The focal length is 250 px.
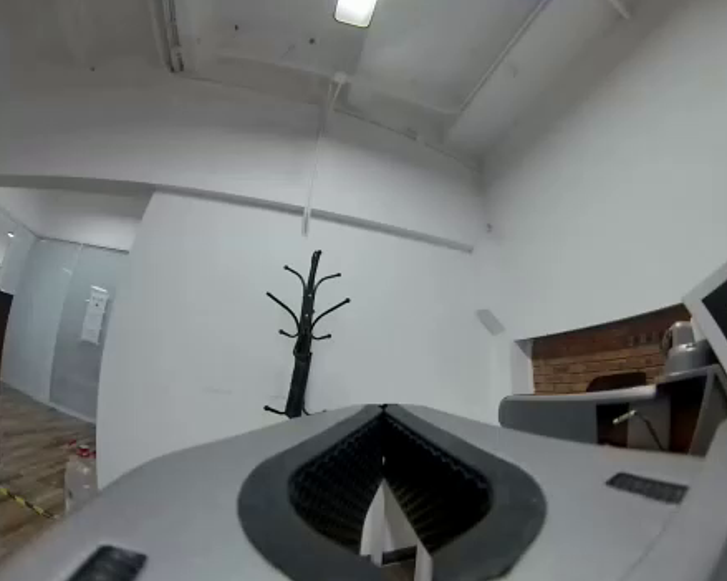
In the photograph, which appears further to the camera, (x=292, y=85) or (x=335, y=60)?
(x=292, y=85)

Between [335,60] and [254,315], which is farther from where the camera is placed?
[335,60]

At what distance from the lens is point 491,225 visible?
1957 millimetres

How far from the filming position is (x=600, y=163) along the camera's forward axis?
3.365 feet

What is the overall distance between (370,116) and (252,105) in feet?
3.400

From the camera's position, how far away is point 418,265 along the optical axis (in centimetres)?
174.1

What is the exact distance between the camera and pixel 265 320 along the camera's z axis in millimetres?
1367

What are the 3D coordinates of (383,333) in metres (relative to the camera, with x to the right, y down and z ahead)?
(0.121, 0.268, 1.528)

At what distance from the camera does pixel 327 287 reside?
1.520 metres

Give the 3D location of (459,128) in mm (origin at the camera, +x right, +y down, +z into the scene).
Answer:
(875, -1505, 1941)

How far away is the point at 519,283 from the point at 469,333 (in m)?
0.511

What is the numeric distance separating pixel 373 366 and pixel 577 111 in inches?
88.59

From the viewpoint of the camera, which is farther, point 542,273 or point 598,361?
point 542,273

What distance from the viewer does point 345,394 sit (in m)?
1.363

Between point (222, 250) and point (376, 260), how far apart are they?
98.0 centimetres

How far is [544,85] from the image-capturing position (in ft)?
4.448

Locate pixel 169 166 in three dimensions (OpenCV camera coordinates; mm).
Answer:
(-1375, -847, 1404)

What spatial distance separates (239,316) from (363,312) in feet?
2.373

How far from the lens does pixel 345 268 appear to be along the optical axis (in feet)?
5.204

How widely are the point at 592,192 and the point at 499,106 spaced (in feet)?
3.830

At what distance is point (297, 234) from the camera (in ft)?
5.149

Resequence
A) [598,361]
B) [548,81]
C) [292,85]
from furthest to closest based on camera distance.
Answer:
[292,85] > [548,81] > [598,361]

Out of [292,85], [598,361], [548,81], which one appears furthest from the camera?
[292,85]
